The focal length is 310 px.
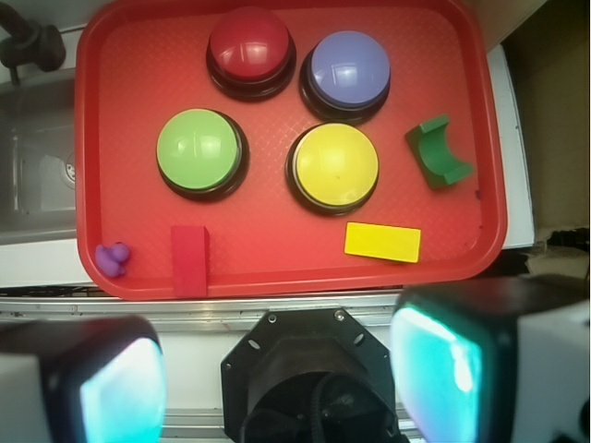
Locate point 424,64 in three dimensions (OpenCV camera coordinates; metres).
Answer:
(0.147, -0.166, 0.301)

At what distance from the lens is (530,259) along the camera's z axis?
0.959ft

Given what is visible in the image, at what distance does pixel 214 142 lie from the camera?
265 mm

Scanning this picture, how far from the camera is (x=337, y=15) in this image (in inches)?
11.84

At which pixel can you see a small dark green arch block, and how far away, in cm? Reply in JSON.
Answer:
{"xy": [439, 152], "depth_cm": 28.6}

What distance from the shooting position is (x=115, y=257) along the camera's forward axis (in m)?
0.28

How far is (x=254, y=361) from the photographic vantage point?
259mm

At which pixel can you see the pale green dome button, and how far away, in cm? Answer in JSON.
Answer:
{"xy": [199, 152], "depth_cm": 26.5}

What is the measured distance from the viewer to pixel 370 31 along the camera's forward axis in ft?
0.99

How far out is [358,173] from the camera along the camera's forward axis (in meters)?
0.26

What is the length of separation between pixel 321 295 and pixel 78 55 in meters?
0.34

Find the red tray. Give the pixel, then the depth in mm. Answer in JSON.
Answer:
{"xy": [278, 268], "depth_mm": 292}

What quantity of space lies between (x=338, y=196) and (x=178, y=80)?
0.20 meters

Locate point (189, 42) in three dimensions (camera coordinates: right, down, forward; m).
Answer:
(-0.092, -0.186, 0.299)

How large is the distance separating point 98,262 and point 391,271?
277mm

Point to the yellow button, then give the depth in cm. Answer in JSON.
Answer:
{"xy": [334, 166], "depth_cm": 26.4}

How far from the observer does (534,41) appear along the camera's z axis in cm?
28.4

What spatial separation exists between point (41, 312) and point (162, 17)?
328mm
